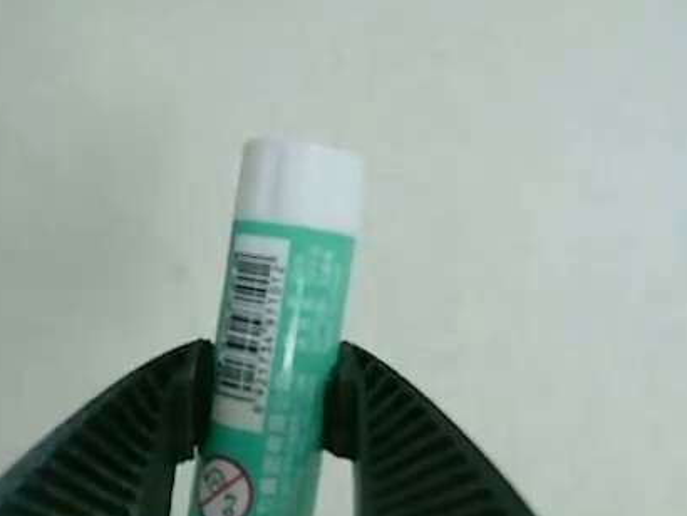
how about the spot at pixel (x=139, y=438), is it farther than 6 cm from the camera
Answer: yes
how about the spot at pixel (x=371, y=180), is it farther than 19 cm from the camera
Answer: yes
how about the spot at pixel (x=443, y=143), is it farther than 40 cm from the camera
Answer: no
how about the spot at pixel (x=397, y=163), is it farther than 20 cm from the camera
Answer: yes
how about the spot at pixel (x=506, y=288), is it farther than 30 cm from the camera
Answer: no
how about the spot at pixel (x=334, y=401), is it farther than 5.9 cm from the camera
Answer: yes
